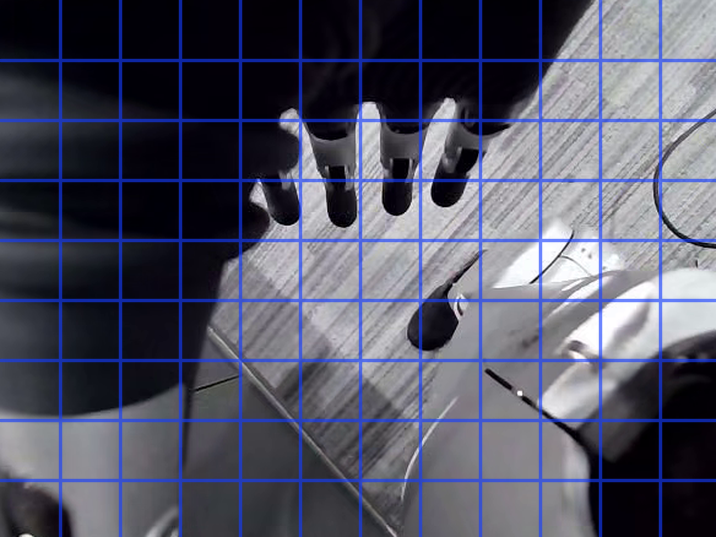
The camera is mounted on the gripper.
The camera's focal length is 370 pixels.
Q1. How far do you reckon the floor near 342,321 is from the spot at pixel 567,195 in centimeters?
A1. Roughly 41.2 cm in a straight line.

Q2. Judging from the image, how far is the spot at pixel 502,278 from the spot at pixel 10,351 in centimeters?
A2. About 27.6 cm apart.

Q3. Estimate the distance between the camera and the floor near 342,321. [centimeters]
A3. Close to 64.5 cm.

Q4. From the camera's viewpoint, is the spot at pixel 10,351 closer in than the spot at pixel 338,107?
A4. yes

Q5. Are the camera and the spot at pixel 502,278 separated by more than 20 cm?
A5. yes

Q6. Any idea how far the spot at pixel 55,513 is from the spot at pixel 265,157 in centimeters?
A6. Just about 8.0 cm.

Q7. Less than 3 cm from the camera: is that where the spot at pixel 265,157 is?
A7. no

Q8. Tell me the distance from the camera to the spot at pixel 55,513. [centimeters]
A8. Estimated at 6.9 cm.

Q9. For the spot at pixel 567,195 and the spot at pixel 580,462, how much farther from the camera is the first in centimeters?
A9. Estimated 51.3 cm.

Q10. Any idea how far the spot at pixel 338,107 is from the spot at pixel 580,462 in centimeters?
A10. Roughly 9.2 cm.

